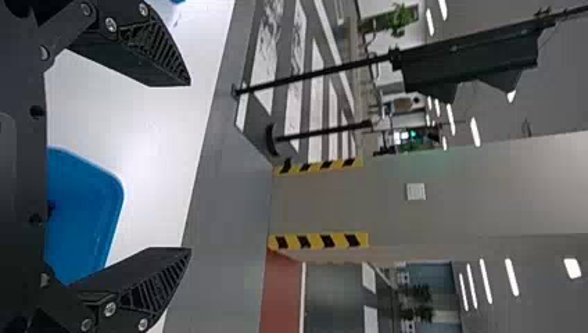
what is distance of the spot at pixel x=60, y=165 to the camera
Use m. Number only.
0.27
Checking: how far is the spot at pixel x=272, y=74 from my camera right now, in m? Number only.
2.93
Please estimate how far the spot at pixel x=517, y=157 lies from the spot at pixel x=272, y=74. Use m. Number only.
2.12
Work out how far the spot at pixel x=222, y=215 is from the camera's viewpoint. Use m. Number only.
1.87
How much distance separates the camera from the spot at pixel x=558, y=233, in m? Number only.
1.72
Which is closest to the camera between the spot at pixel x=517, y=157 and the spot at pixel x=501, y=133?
spot at pixel x=517, y=157
